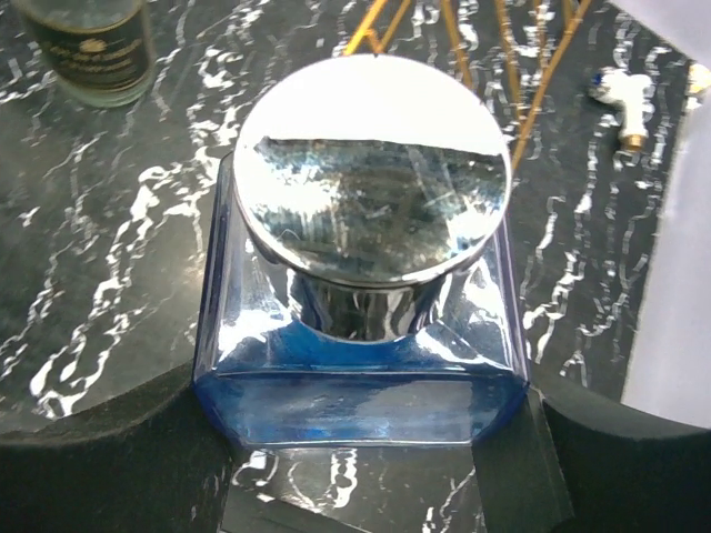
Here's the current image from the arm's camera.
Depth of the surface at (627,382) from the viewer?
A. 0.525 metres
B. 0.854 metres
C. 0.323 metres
A

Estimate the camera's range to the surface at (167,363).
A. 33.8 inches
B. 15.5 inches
B

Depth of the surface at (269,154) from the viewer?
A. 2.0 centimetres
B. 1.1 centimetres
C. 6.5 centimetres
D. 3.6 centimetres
C

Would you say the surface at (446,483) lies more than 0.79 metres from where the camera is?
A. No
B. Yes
A

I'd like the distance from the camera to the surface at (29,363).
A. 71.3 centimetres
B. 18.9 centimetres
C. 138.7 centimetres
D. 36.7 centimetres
D

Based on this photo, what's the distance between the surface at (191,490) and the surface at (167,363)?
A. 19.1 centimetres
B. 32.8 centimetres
B

